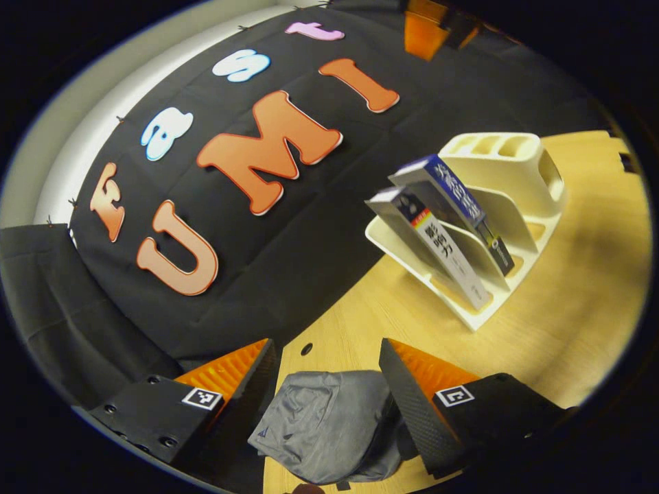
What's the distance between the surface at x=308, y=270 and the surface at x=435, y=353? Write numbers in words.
fifty-two centimetres
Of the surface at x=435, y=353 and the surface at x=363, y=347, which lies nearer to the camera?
the surface at x=435, y=353
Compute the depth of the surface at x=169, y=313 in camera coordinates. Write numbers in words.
sixty-nine centimetres
